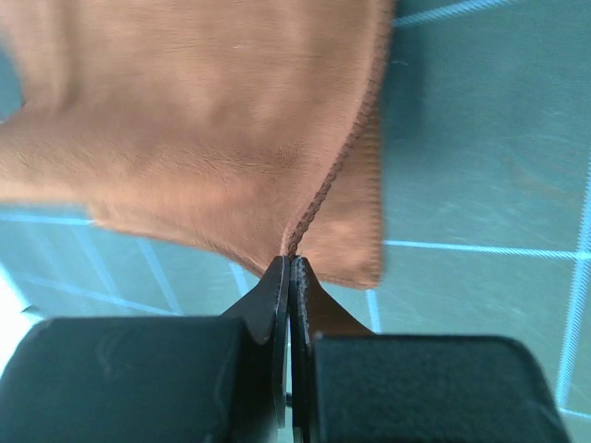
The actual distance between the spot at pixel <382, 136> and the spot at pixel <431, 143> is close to 23 mm.
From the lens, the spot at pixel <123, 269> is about 377 mm away.
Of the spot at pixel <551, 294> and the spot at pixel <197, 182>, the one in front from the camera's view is the spot at pixel <551, 294>.
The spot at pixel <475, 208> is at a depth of 170 mm.
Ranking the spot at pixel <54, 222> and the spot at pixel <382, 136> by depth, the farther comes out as the spot at pixel <54, 222>.
